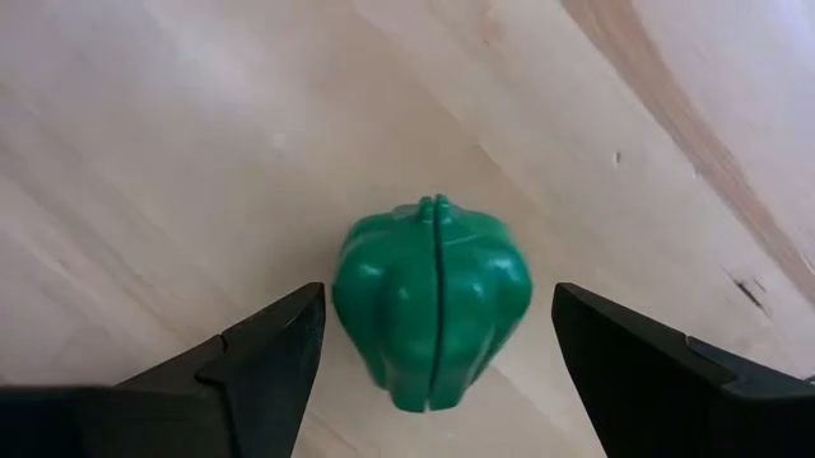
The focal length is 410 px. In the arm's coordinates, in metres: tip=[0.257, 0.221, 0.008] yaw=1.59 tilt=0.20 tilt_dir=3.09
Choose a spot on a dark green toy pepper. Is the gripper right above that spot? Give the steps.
Dark green toy pepper: pixel (434, 284)
Where the gripper would land: (448, 304)
Gap right in the image ≈ -0.005 m
Gap up in the image ≈ 0.010 m
Image right, in the arm's axes = (cos(yaw), sin(yaw)) = (cos(1.59), sin(1.59)) = (-0.019, 1.000)
Image up, in the arm's axes = (-sin(yaw), cos(yaw)) = (-1.000, -0.019)
Move = gap right × image right + gap up × image up = -0.005 × (-0.019, 1.000) + 0.010 × (-1.000, -0.019) = (-0.010, -0.005) m
Goal = tip + move = (0.257, 0.221) + (-0.010, -0.005) = (0.247, 0.216) m
Distance to move = √((-0.010)² + (-0.005)²) = 0.011 m
Lined up (within 0.02 m)? 0.011 < 0.02, so yes
